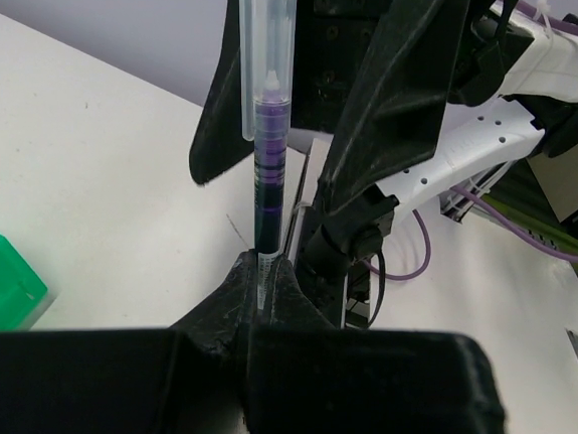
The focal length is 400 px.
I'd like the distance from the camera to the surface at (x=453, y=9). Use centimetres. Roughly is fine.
About 14 centimetres.
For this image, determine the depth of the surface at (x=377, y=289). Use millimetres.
It's roughly 562 millimetres from the lens.
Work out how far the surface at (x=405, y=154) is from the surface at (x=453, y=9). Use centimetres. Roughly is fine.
5 centimetres or so.
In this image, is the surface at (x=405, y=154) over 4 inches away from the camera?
Yes.
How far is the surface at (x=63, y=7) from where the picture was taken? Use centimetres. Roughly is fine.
65 centimetres from the camera.
